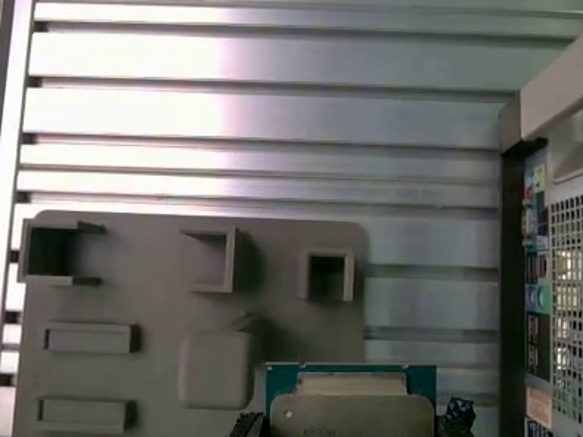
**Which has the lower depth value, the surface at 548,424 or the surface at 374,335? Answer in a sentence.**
It's the surface at 548,424.

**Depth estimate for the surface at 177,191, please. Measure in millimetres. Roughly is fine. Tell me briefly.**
Close to 393 mm.

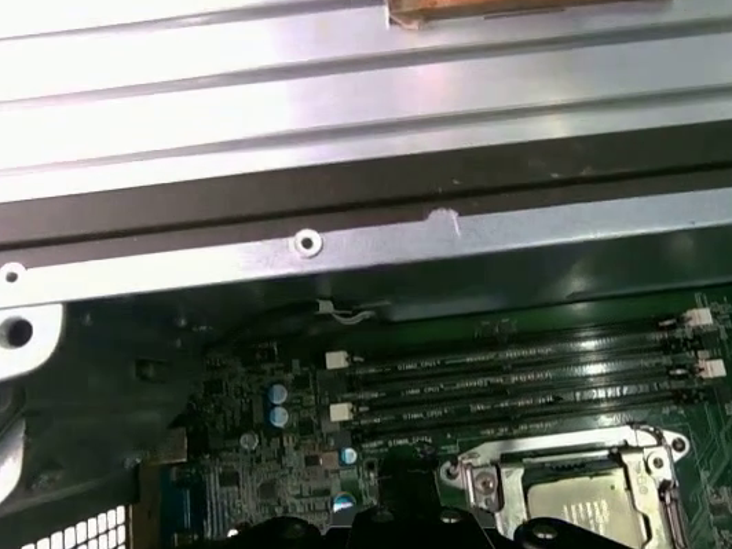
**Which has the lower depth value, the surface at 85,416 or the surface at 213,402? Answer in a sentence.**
It's the surface at 85,416.

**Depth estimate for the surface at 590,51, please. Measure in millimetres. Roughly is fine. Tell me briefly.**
Close to 289 mm.

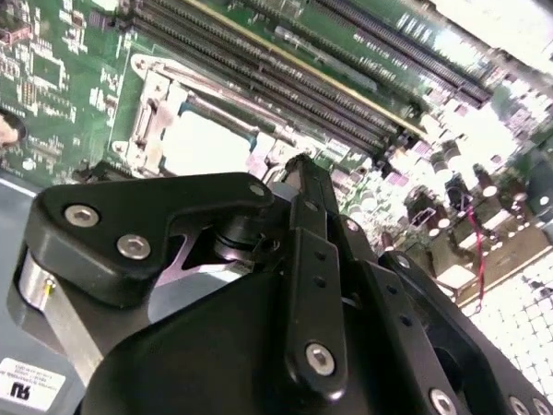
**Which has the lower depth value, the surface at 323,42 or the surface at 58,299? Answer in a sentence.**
It's the surface at 58,299.

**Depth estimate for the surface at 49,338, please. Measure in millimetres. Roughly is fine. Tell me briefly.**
Close to 83 mm.

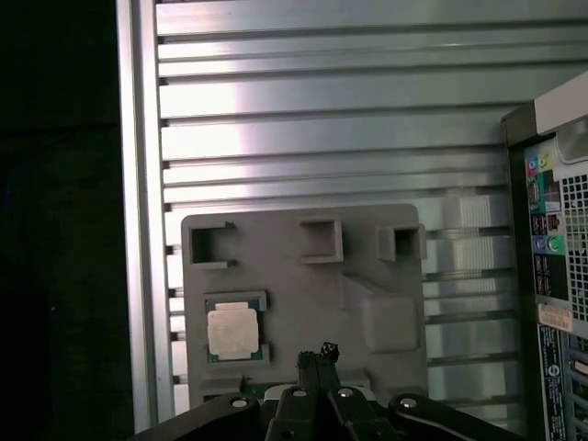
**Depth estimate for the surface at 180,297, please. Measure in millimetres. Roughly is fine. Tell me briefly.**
Close to 337 mm.

